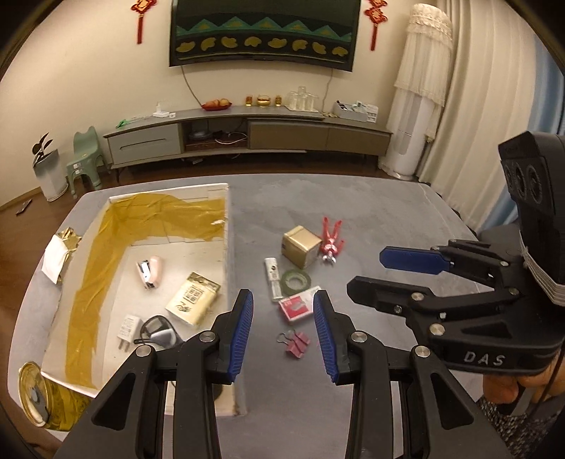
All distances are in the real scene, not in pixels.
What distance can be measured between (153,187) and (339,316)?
615 mm

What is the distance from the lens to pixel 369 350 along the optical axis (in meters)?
0.068

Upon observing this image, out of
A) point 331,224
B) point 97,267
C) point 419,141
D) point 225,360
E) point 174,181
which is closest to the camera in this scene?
point 225,360

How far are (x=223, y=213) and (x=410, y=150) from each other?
73.56 inches

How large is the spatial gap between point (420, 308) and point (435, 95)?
1.967m

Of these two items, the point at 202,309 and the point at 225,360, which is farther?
the point at 202,309

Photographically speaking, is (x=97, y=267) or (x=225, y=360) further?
(x=97, y=267)

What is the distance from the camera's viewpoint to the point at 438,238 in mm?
467

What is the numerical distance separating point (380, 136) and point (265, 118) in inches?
37.11

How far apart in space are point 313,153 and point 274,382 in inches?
75.47

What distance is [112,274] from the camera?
0.285 meters

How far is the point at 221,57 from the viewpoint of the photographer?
110.7 centimetres

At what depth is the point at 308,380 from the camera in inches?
9.28

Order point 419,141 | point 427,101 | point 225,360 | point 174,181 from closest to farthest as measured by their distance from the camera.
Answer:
point 225,360 < point 174,181 < point 427,101 < point 419,141

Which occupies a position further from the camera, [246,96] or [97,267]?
[246,96]

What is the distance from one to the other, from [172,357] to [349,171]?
184.5 centimetres

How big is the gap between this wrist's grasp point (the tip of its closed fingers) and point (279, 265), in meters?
0.241

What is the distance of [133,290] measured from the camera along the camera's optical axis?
0.296m

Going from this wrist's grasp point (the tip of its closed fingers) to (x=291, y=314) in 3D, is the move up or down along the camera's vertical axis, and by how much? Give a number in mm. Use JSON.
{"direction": "down", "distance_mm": 70}

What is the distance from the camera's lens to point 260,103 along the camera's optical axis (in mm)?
1479

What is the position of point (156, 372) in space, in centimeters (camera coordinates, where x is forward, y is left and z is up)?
(6.1, 4.8, -5.0)

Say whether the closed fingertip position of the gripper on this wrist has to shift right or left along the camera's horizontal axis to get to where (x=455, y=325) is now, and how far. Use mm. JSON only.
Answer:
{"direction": "right", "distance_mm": 73}

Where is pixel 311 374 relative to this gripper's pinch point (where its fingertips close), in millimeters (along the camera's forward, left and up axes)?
(111, -38, -140)

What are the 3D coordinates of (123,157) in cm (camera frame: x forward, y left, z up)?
(124.2, 120.8, 62.3)

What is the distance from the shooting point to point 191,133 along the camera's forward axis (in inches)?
56.70

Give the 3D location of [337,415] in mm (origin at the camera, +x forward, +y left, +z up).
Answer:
(200, -69, -220)

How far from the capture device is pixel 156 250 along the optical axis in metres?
0.364
